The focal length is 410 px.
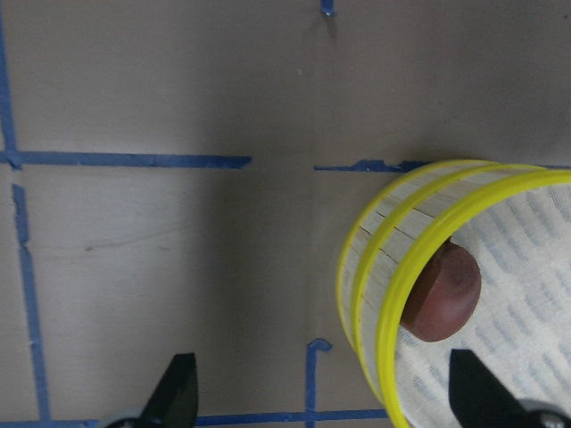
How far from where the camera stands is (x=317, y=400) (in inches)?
15.43

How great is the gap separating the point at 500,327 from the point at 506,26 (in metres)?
0.240

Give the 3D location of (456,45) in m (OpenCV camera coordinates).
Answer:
(0.137, -0.138, 0.337)

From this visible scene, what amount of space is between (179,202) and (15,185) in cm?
12.8

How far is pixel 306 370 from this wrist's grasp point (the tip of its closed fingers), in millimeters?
241

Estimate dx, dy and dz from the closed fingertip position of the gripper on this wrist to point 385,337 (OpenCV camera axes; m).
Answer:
(0.046, 0.016, 0.088)

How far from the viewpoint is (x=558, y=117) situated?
14.08 inches

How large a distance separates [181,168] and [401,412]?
24.0 centimetres

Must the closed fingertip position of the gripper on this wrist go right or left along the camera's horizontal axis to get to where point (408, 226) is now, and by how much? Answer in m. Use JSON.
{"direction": "right", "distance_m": 0.065}

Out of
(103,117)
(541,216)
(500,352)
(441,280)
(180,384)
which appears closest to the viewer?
(180,384)

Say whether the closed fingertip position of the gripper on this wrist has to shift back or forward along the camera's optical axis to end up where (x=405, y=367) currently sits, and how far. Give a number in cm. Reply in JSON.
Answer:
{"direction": "forward", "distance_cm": 13.3}

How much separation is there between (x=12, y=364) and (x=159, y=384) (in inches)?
12.55

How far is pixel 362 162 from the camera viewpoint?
350 millimetres

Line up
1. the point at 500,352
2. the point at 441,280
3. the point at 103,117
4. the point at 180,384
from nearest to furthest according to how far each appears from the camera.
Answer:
the point at 180,384 < the point at 441,280 < the point at 500,352 < the point at 103,117

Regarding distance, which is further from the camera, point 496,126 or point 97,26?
point 496,126

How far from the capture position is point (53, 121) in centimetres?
32.1

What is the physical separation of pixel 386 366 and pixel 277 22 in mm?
261

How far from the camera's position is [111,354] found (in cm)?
36.4

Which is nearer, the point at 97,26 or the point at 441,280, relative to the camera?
the point at 441,280

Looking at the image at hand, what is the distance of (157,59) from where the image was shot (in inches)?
12.53

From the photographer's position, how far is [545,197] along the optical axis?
27.5cm

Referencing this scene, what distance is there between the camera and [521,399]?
30.7 centimetres

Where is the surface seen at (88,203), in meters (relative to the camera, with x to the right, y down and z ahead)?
(-0.161, -0.010, 0.336)

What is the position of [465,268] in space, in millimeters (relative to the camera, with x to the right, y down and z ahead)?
(106, 32, 248)

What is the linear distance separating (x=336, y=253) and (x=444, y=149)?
12.9cm

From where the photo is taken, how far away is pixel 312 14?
322 mm

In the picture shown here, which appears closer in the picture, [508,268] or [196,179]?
[508,268]
